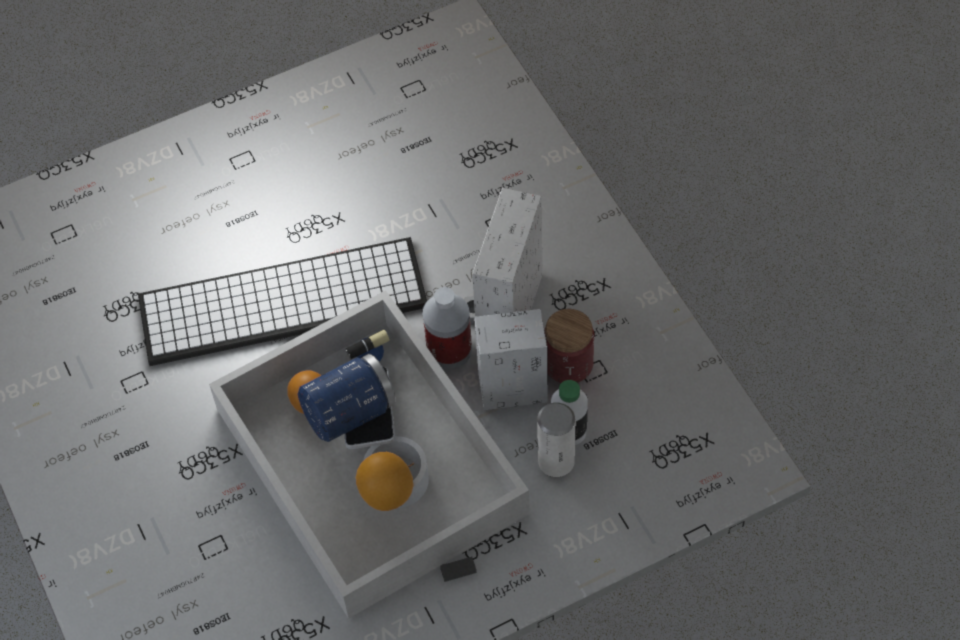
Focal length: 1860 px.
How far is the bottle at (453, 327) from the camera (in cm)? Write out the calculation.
True span: about 6.8 cm
Edge pixels: (424, 329), (470, 326)
Span in pixels = sqrt((470 - 424)^2 + (329 - 326)^2) = 46 px
Depth = focal length * true span / span in pixels = 1860 * 6.8 / 46 = 275.0 cm
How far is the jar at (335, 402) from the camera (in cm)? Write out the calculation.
True span: about 12.8 cm
Edge pixels: (307, 417), (387, 376)
Span in pixels = sqrt((387 - 307)^2 + (417 - 376)^2) = 90 px
Depth = focal length * true span / span in pixels = 1860 * 12.8 / 90 = 264.5 cm
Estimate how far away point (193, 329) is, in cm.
284.1
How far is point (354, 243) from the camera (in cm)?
293.6
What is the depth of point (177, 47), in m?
4.038
